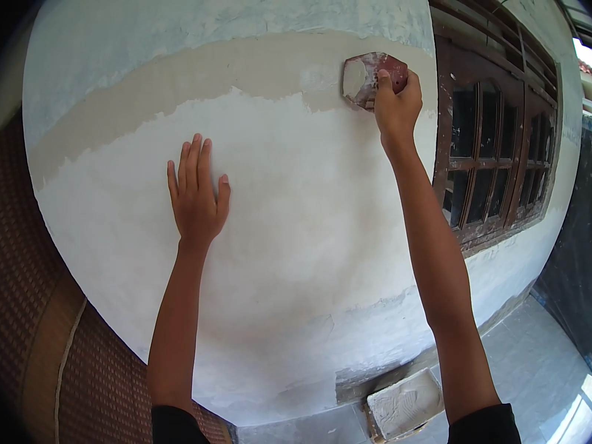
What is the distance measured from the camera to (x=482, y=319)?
1.00 m

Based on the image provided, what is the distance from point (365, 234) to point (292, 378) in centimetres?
66.9

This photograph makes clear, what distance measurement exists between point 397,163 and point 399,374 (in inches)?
50.56

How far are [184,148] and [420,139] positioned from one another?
1.409 ft

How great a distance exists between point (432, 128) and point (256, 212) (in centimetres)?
38.4

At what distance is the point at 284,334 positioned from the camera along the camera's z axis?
0.56 meters

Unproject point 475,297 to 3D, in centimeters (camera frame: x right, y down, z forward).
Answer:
(85.1, 35.9, 78.9)

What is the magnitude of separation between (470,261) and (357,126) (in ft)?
2.06

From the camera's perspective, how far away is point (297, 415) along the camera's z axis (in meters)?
1.04

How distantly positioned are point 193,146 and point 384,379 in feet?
4.50

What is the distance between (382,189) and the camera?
41.6cm

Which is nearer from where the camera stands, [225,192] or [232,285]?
[225,192]

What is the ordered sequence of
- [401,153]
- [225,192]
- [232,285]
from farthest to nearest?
[232,285]
[225,192]
[401,153]

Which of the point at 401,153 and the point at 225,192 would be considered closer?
the point at 401,153

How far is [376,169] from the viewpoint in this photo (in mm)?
394

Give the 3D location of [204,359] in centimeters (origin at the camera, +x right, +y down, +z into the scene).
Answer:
(-29.6, 42.7, 57.6)

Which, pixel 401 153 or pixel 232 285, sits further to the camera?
pixel 232 285

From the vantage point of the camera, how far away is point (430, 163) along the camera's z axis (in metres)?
0.41

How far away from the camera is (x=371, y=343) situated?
28.04 inches

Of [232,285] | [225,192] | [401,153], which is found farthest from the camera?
[232,285]

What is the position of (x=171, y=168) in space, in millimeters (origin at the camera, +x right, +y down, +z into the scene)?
(-198, -86, 315)

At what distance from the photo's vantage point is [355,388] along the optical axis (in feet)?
3.10

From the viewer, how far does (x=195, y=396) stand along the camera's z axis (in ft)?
2.32
